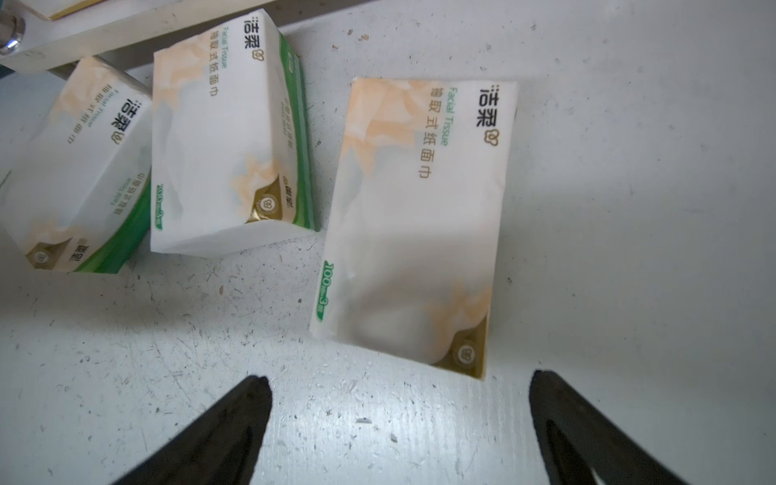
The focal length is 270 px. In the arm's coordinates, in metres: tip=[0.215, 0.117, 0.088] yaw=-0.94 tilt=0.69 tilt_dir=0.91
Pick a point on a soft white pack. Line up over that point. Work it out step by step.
Soft white pack: pixel (416, 218)
Going straight down, the gripper lands at: (409, 369)
Gap right in the picture: about 0.004 m
Gap up in the picture: about 0.068 m
Picture right, in the arm's axes = (cos(yaw), sin(yaw)) = (cos(-0.94), sin(-0.94)) = (0.590, -0.808)
Picture up, in the arm's axes = (-sin(yaw), cos(yaw)) = (0.808, 0.590)
Move = gap right * picture right + gap up * picture up = 0.004 * (0.590, -0.808) + 0.068 * (0.808, 0.590) = (0.057, 0.037) m
New position = tip + move = (0.215, 0.117) + (0.057, 0.037) = (0.272, 0.154) m
Distance to move = sqrt(0.057^2 + 0.037^2) = 0.068 m
Already lined up (within 0.02 m)? 0.068 >= 0.02, so no
